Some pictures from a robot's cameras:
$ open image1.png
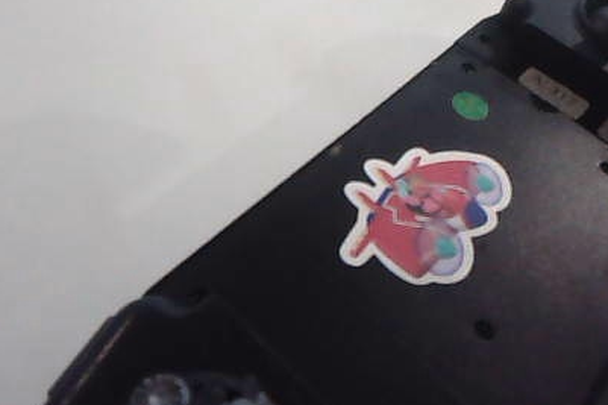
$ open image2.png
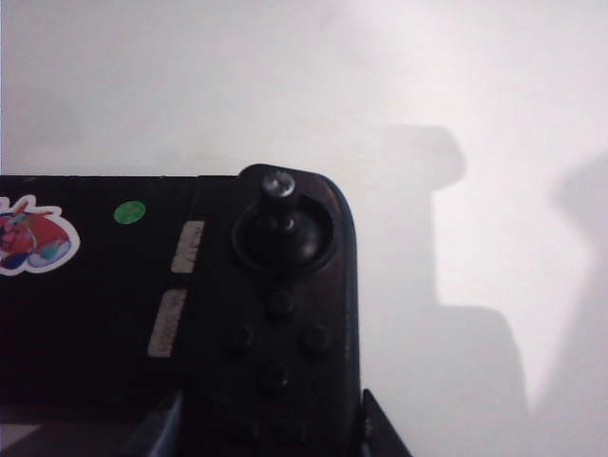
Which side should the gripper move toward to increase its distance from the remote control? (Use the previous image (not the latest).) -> Left.
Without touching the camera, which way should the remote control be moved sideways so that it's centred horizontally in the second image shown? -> Right.
